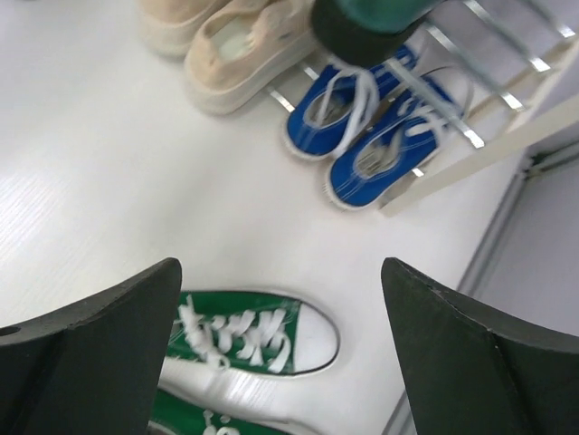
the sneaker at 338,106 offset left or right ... right by 59 millimeters
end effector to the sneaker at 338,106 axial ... 268 millimeters
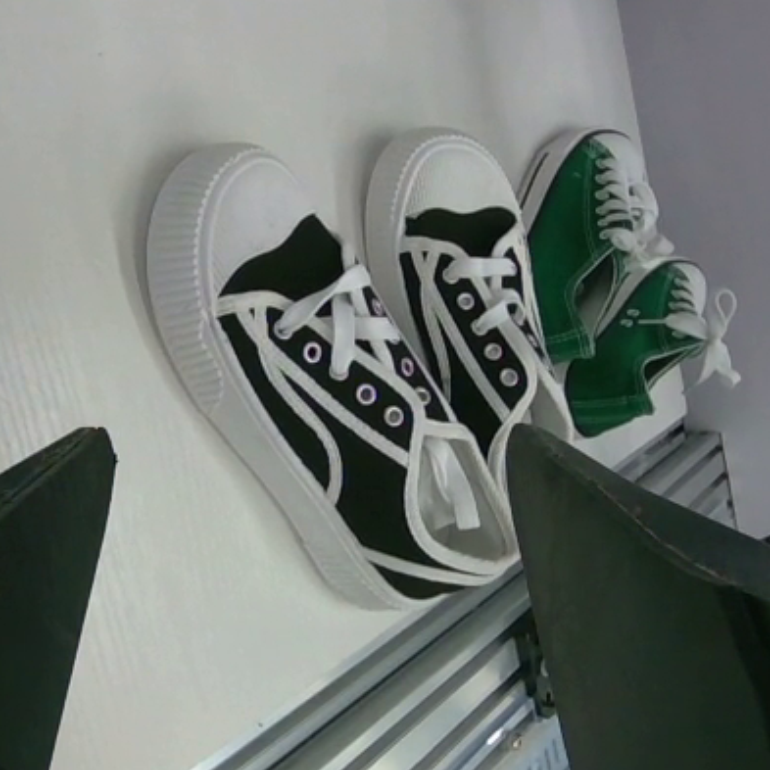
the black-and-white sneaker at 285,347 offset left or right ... left by 9 millimeters
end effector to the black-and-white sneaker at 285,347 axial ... 128 millimeters
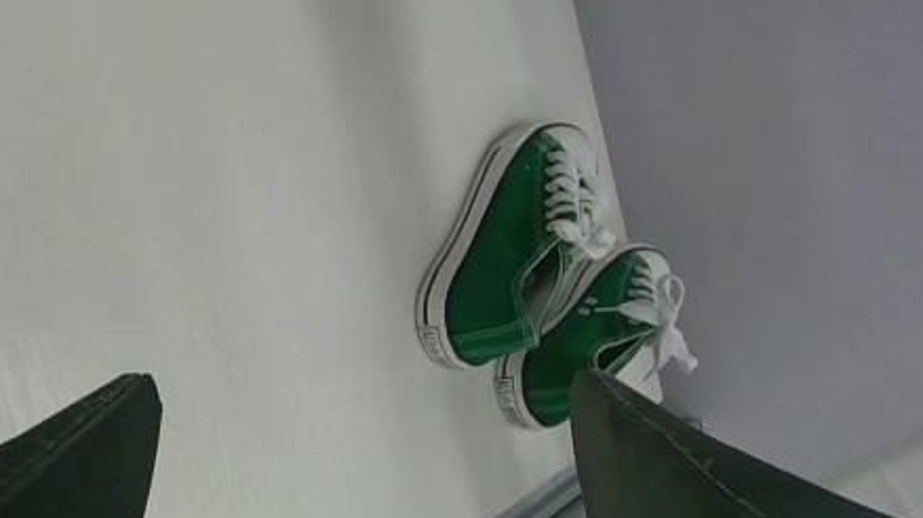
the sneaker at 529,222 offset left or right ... right by 114 millimeters
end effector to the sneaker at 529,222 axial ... 316 millimeters
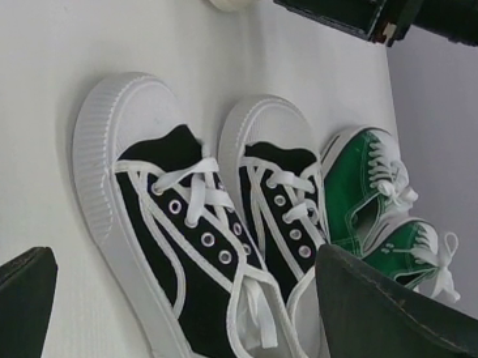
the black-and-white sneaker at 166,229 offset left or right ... left by 11 millimeters
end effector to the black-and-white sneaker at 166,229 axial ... 107 millimeters
